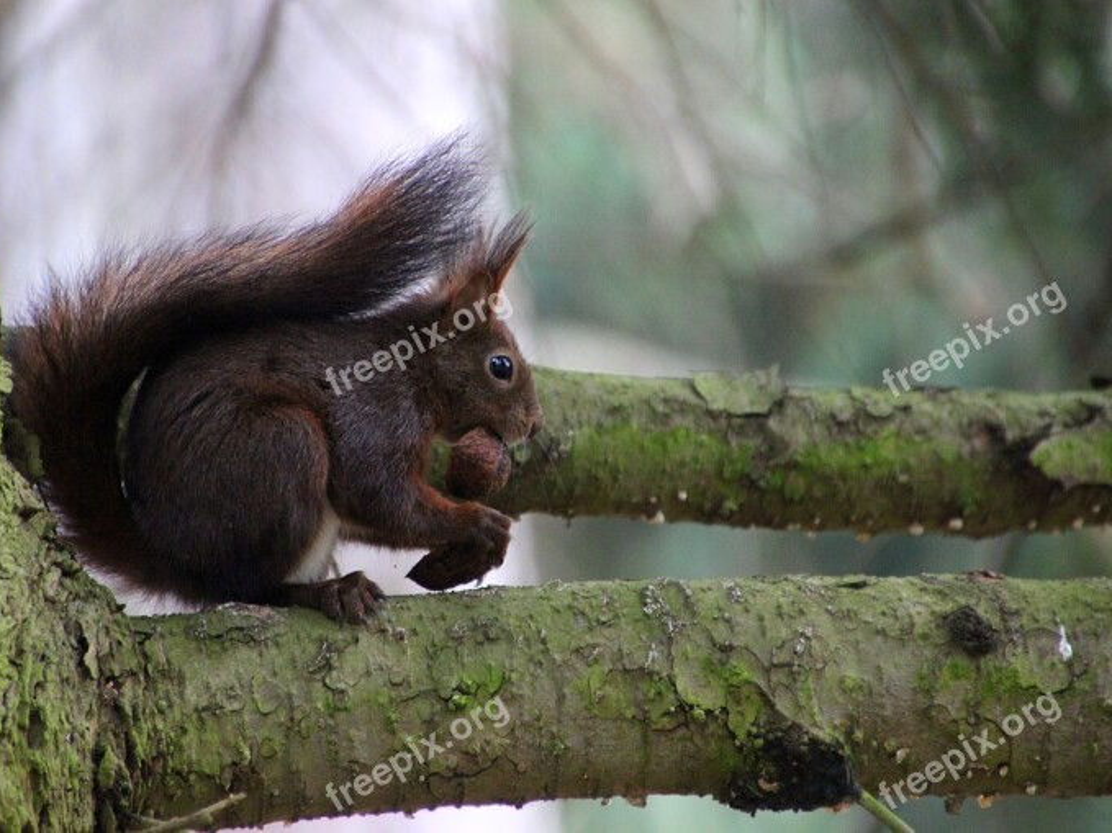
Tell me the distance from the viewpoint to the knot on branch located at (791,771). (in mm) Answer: 841 mm
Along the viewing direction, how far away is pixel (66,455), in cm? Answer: 93.1 cm
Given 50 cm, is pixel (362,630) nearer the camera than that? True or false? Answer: false
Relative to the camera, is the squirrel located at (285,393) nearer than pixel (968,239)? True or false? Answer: true
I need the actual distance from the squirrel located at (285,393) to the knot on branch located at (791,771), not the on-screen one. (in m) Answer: 0.290 m
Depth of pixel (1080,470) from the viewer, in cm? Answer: 110.0 cm
